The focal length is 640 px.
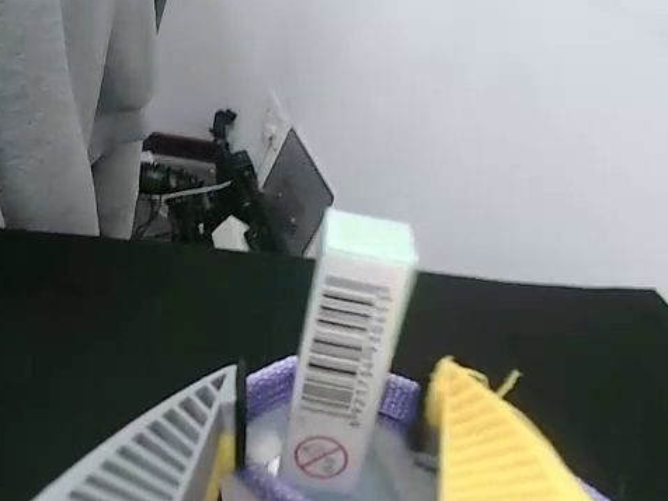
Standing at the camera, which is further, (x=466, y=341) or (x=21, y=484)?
(x=466, y=341)

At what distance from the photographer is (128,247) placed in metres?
0.403

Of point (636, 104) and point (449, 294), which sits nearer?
point (449, 294)

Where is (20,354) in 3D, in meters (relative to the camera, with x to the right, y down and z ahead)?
(-0.162, 0.054, 0.322)

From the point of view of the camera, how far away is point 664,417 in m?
0.518

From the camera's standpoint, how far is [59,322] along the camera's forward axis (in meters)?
0.344

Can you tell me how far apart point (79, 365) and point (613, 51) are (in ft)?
2.265

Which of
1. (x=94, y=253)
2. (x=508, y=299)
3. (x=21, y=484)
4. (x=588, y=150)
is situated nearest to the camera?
(x=21, y=484)

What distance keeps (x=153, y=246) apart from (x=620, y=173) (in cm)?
56.3

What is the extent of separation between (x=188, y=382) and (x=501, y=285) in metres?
0.302

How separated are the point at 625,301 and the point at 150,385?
45.6 cm

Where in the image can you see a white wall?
(521, 68)

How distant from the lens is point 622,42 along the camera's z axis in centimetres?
75.1

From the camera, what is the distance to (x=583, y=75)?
0.793m

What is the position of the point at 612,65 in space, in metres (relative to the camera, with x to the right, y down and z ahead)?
(0.322, -0.215, 0.761)

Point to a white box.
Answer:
(345, 362)

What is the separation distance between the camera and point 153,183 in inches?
53.75

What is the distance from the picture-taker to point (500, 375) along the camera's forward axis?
0.473 meters

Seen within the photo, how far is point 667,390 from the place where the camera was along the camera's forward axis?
54.3cm
